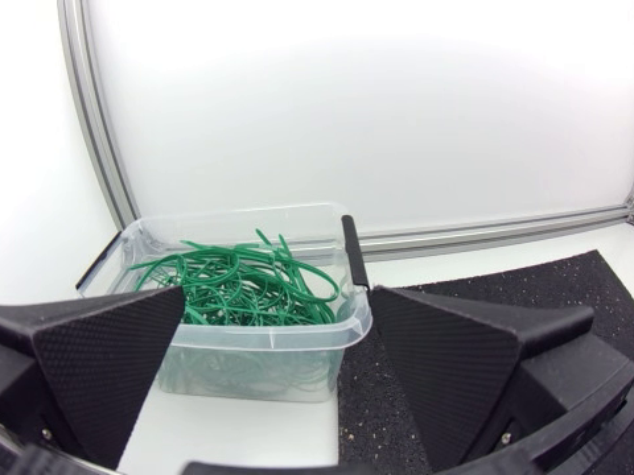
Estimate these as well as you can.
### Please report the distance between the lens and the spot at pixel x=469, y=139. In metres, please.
0.454

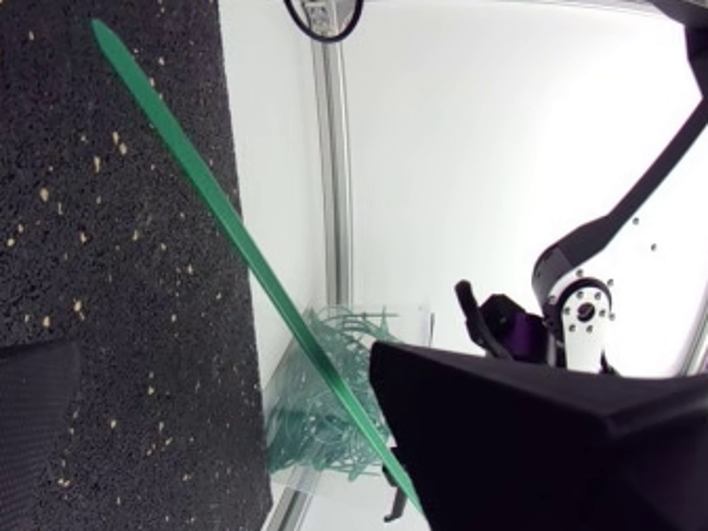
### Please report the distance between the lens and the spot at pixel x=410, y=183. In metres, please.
0.757

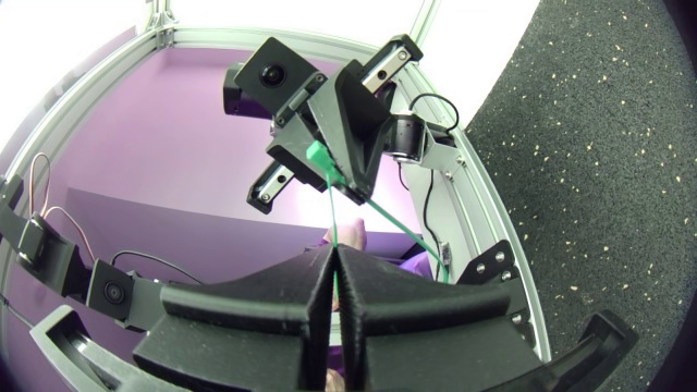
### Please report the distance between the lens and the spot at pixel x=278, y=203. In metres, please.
1.416

